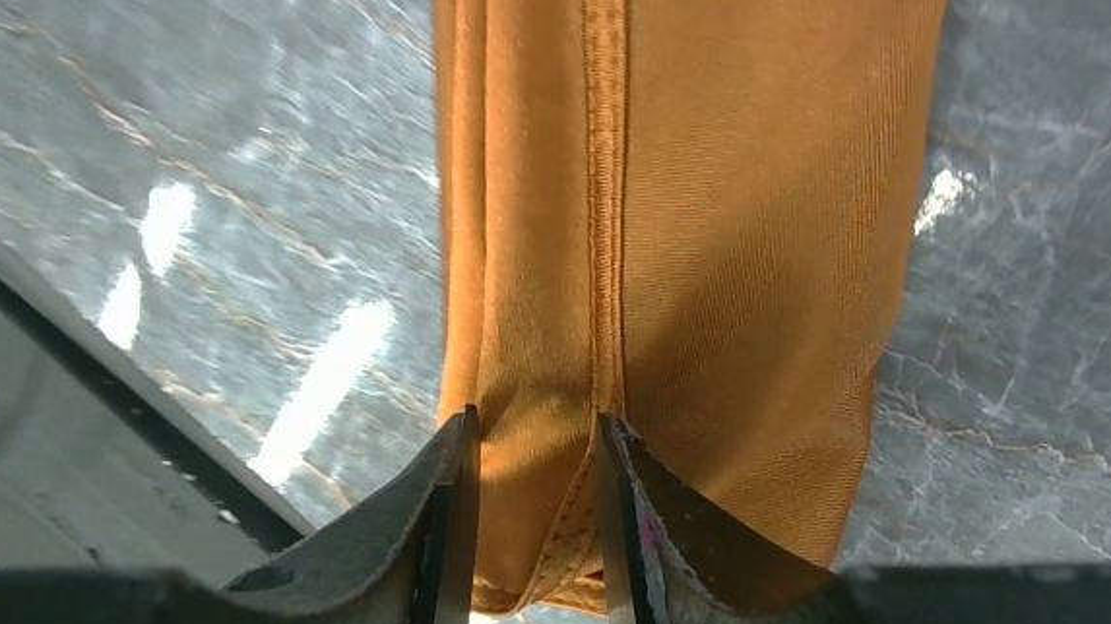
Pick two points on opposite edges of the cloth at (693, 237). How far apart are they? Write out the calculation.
Physical size ≈ 9.1 cm
Opposite edges: (444, 237), (910, 237)
Size in the image = 910 - 444 = 466 px
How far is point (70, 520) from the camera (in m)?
0.261
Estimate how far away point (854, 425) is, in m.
0.148
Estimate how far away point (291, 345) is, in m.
0.196
